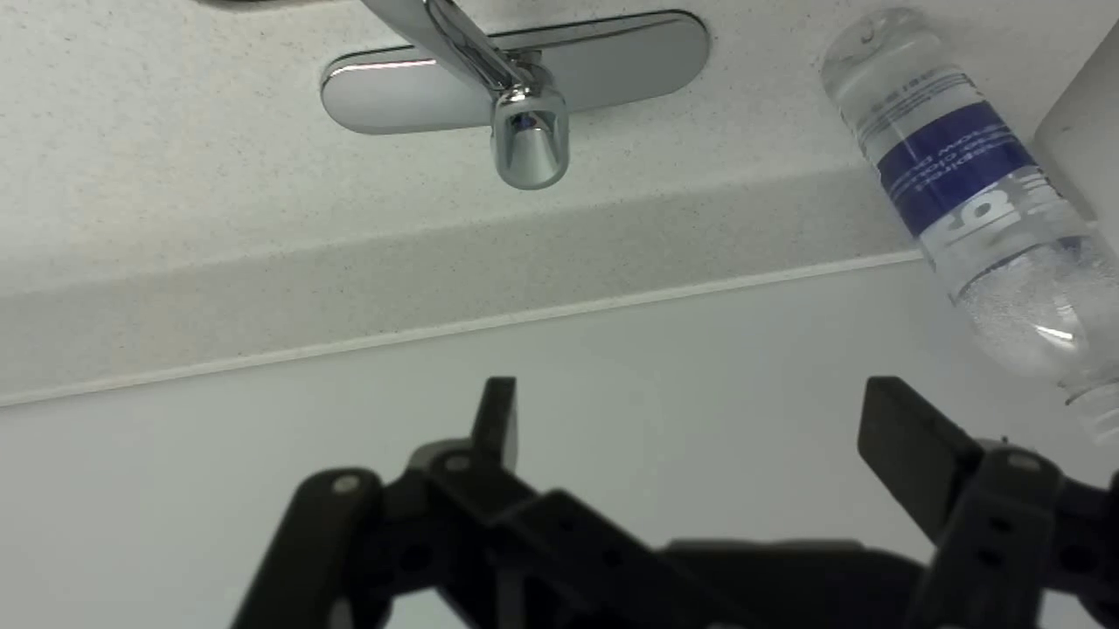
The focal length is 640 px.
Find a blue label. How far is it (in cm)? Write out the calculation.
Location: (962, 151)
Opposite edges: (928, 124), (971, 195)
Size in pixels = √((971 − 928)² + (195 − 124)²) = 83 px
Actual size ≈ 5.2 cm
Depth = focal length × actual size ÷ size in pixels = 640 × 5.2 ÷ 83 = 40.1 cm
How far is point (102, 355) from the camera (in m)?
0.469
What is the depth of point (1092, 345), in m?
0.343
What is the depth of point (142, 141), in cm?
41.6
